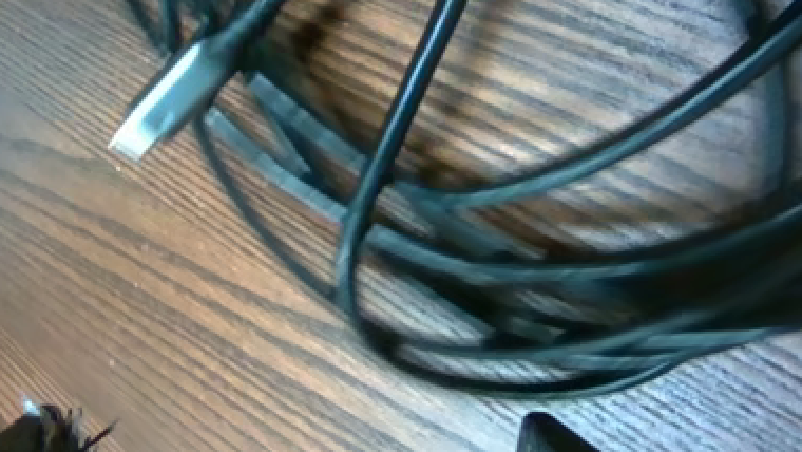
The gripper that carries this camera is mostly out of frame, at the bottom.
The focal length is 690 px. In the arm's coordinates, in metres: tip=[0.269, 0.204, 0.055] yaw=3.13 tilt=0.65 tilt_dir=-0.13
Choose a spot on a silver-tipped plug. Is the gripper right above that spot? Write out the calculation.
Silver-tipped plug: at (180, 91)
Where the gripper would land: (492, 277)
Gap right in the image ≈ -0.081 m
Gap up in the image ≈ 0.029 m
Image right, in the arm's axes = (cos(yaw), sin(yaw)) = (cos(3.13), sin(3.13)) = (-1.000, 0.012)
Image up, in the arm's axes = (-sin(yaw), cos(yaw)) = (-0.012, -1.000)
Move = gap right · image right + gap up · image up = -0.081 · (-1.000, 0.012) + 0.029 · (-0.012, -1.000) = (0.081, -0.030) m
New position = tip + move = (0.269, 0.204) + (0.081, -0.030) = (0.350, 0.174) m
Length of the move = √(0.081² + (-0.030)²) = 0.086 m
Lined up (within 0.02 m)? 0.086 ≥ 0.02, so no
